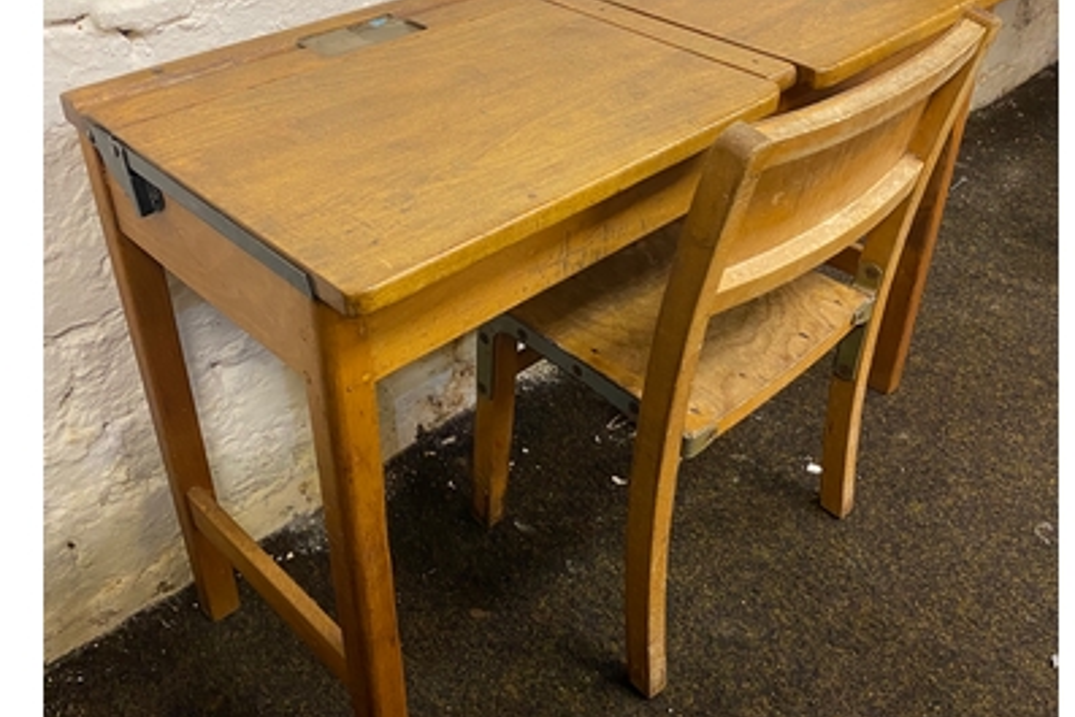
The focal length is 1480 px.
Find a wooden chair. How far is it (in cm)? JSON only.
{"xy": [740, 298], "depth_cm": 155.2}
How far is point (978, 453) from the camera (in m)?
2.286
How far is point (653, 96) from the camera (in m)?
1.530
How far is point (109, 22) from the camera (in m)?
1.573
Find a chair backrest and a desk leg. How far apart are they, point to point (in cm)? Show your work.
Chair backrest: pixel (813, 190), depth ≈ 152.0 cm
Desk leg: pixel (358, 550), depth ≈ 145.6 cm
Gap across the image ≈ 58.2 cm
Depth gap = 152.0 - 145.6 = 6.4 cm
Total distance = √(gap across the image² + depth gap²) = √(58.2² + 6.4²) = 58.6 cm
